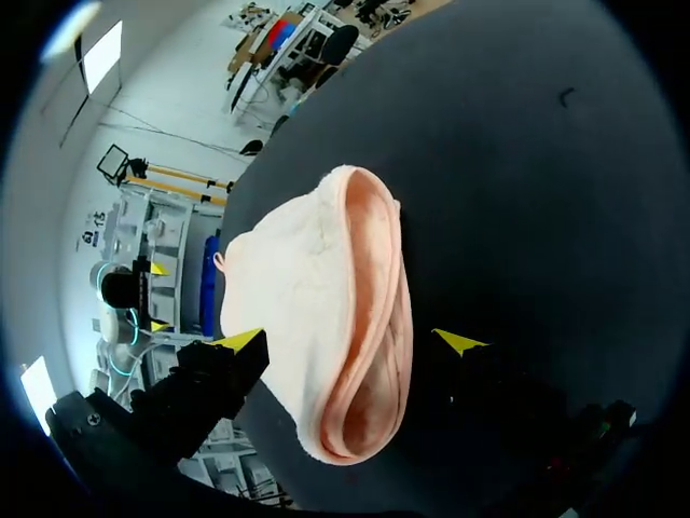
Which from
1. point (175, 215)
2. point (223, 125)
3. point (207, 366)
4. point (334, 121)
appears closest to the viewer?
point (207, 366)

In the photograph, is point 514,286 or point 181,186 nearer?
point 514,286

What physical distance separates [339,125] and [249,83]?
7.305 feet

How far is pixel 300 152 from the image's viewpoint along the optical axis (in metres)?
0.288

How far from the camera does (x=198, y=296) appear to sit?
177.1 centimetres

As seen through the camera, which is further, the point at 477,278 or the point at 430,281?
the point at 430,281

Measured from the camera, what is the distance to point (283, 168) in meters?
0.324

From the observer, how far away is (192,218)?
1.686 meters

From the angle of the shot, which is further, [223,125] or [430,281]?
[223,125]

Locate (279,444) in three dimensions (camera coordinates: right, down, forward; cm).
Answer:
(-10.3, 27.2, 23.4)

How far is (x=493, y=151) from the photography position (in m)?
0.097

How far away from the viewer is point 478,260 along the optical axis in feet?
0.332

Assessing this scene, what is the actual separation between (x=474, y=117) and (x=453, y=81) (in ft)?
0.143

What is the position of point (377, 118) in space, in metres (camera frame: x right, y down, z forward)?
(0.024, -0.123, 0.175)

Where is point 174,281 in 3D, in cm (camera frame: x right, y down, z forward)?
(-151.9, 20.9, 151.8)

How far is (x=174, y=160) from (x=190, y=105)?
66.4 centimetres

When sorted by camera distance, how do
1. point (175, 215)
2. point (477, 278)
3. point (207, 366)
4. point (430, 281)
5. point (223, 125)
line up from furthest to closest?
1. point (223, 125)
2. point (175, 215)
3. point (430, 281)
4. point (477, 278)
5. point (207, 366)

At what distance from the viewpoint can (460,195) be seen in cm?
11.2

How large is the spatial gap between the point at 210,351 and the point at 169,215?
6.852ft

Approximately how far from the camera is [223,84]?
5.571 feet

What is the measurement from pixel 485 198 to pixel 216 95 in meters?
2.786

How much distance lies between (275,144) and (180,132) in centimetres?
212.5

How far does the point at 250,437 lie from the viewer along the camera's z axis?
0.341 m
